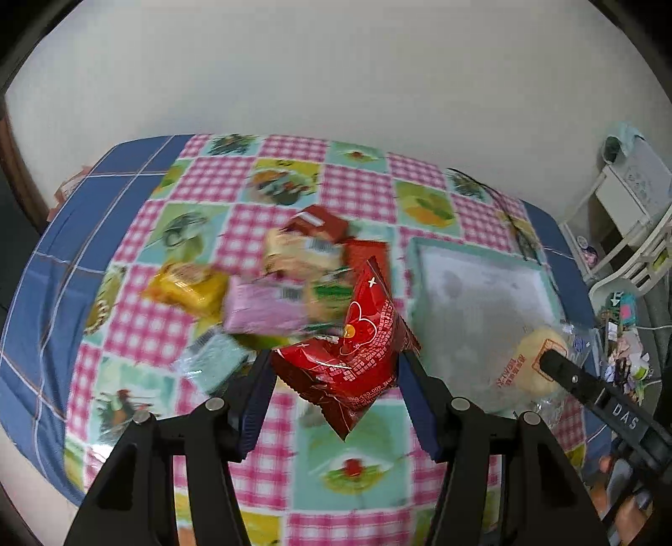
Which is the far one, point (290, 278) or point (513, 187)?
a: point (513, 187) b: point (290, 278)
=> a
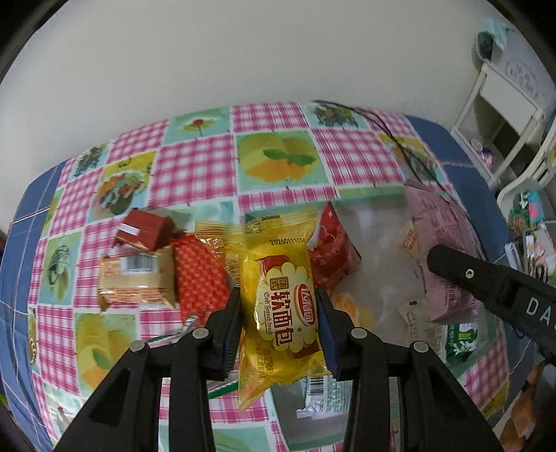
Which is the far one, point (198, 297) or point (212, 62)?
a: point (198, 297) b: point (212, 62)
=> b
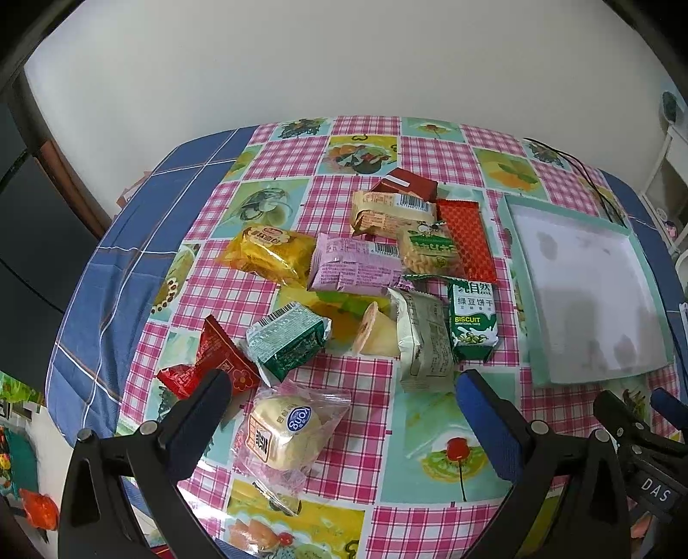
Which is the far one, point (553, 245) or point (516, 181)?
a: point (516, 181) b: point (553, 245)
=> a
